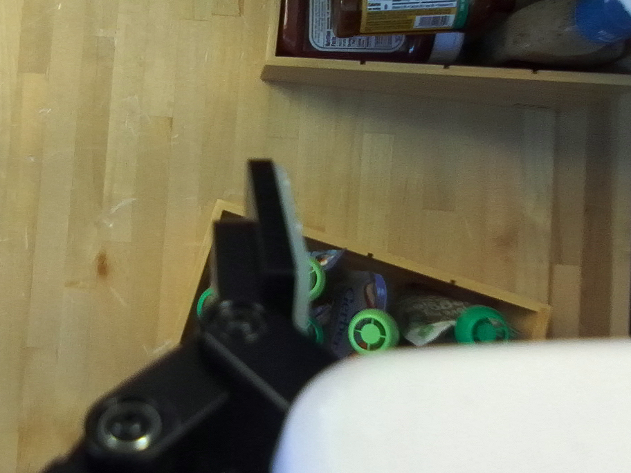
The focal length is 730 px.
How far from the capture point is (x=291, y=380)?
0.342 feet

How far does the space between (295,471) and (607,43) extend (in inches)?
19.87

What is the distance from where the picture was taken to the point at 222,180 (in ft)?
2.076

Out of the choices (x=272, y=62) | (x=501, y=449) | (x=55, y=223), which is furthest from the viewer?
(x=55, y=223)

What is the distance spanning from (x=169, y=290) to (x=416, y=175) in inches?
9.38

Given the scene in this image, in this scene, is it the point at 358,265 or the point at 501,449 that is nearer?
the point at 501,449

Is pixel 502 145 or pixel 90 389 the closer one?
pixel 90 389

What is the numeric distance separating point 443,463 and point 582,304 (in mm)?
639

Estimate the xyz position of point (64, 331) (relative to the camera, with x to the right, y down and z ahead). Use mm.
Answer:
(-217, 84, 614)

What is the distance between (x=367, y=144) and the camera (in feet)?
2.140

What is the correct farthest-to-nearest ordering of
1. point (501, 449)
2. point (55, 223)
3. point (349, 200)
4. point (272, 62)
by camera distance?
point (349, 200) > point (55, 223) > point (272, 62) > point (501, 449)

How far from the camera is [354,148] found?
65.0 centimetres

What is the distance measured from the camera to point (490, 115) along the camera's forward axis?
668 mm

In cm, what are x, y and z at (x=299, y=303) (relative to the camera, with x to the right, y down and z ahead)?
(-0.3, 1.1, 12.6)

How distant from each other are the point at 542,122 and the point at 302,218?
9.00 inches

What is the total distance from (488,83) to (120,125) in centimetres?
30.5

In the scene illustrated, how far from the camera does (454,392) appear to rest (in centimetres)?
9.1

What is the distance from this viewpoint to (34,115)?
604 millimetres

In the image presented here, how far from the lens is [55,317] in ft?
2.009

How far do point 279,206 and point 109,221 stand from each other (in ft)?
1.643

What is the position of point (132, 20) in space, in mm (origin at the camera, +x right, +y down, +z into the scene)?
(-161, -192, 616)

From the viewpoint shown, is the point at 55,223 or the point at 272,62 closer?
the point at 272,62

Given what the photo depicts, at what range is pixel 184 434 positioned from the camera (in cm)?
10.6
